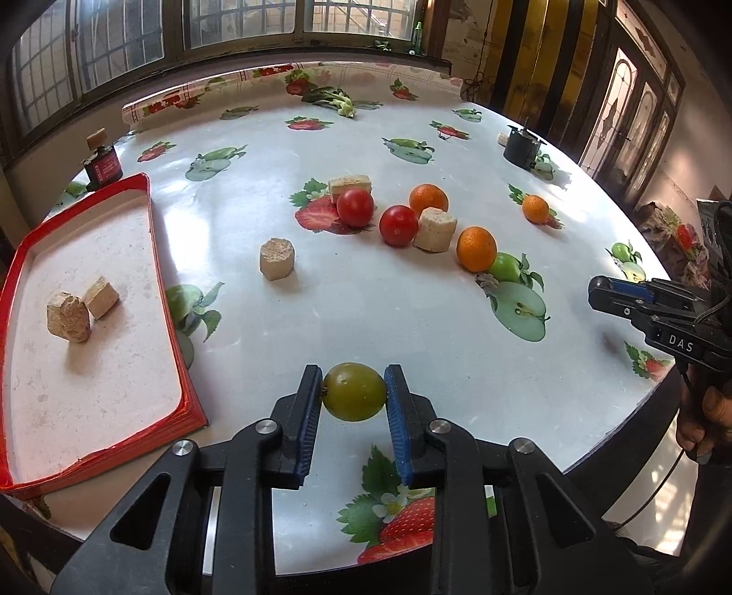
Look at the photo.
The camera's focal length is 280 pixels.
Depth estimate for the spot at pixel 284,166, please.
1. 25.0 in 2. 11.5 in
2
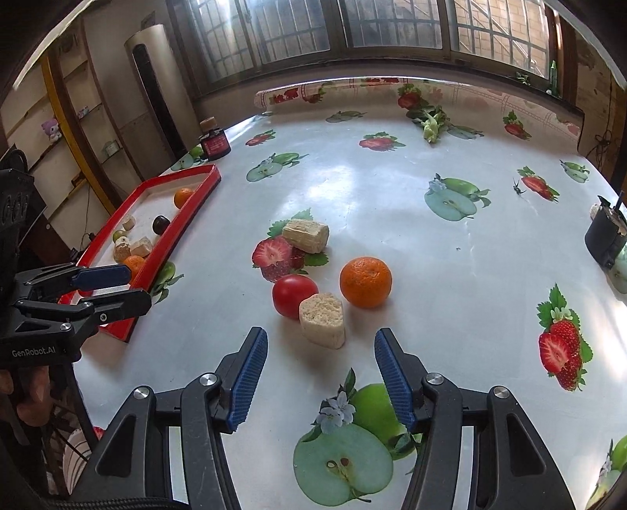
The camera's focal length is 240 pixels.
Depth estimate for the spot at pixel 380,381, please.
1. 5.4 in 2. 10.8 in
1
